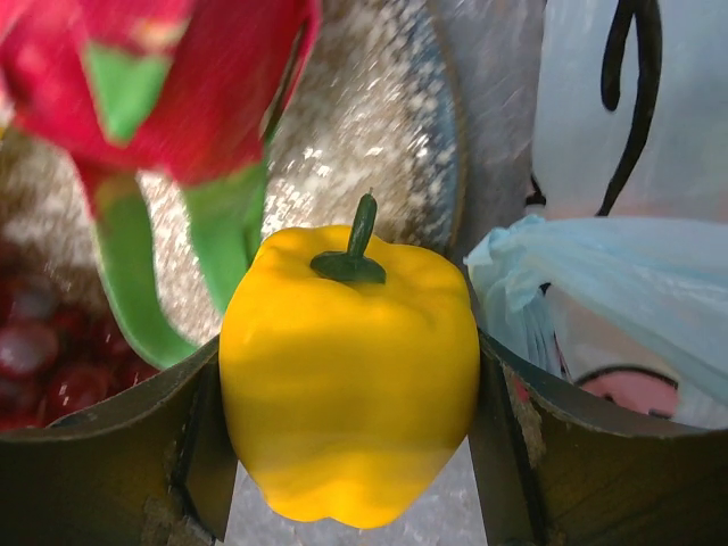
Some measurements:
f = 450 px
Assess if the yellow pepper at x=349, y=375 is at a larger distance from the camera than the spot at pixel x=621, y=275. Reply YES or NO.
NO
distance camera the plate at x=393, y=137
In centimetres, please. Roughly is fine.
16 cm
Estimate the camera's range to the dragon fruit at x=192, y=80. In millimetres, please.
98 mm
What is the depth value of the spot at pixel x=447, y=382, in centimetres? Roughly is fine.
11 cm
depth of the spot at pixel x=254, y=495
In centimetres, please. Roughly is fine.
26 cm
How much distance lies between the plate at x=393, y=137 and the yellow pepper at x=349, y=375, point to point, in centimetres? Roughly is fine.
10 cm
